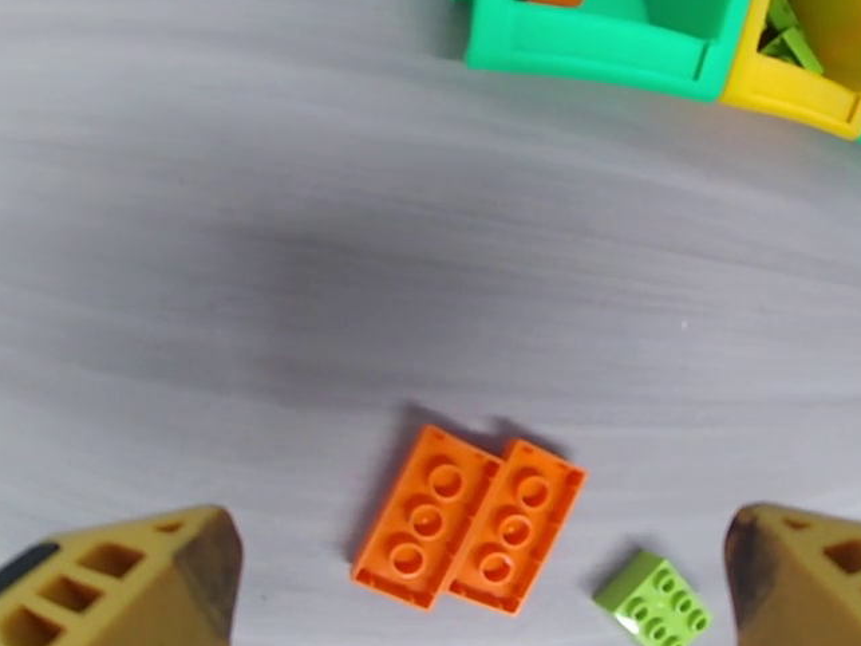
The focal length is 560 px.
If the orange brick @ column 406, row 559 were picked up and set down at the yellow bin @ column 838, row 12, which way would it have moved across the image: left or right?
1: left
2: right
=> 2
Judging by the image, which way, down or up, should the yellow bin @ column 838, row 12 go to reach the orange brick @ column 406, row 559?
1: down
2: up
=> 1
